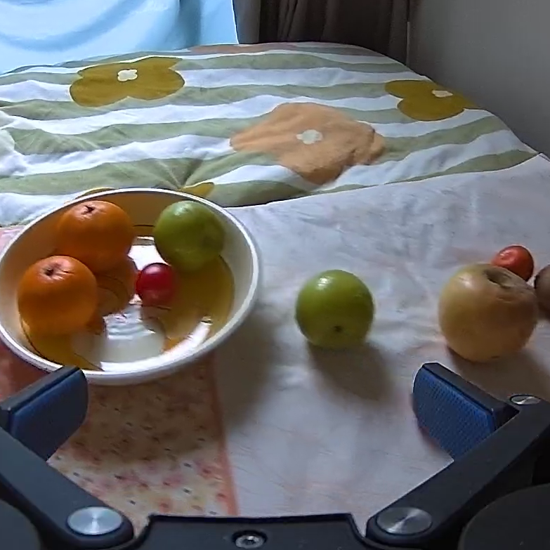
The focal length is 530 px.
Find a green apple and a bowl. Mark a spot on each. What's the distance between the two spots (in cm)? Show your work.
Green apple: at (332, 303), depth ≈ 33.4 cm
Bowl: at (129, 354), depth ≈ 34.1 cm
Offset in the image plane ≈ 13.8 cm
Depth offset = 34.1 - 33.4 = 0.7 cm
Total distance = sqrt(offset in the image plane^2 + depth offset^2) = sqrt(13.8^2 + 0.7^2) = 13.8 cm
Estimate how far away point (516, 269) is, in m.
0.392
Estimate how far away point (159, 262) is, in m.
0.414
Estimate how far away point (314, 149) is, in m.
0.946
